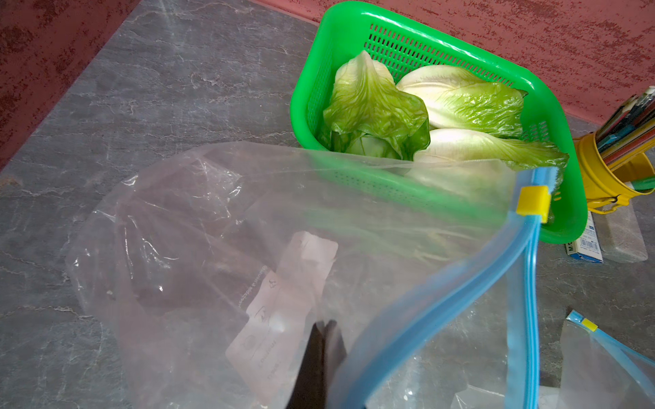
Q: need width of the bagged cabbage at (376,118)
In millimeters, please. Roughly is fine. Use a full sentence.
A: The breadth of the bagged cabbage at (376,118) is about 115 mm.
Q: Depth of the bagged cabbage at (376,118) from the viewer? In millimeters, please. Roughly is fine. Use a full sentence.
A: The bagged cabbage at (376,118) sits 247 mm from the camera.
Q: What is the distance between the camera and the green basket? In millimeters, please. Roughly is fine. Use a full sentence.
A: The estimated depth of the green basket from the camera is 355 mm.
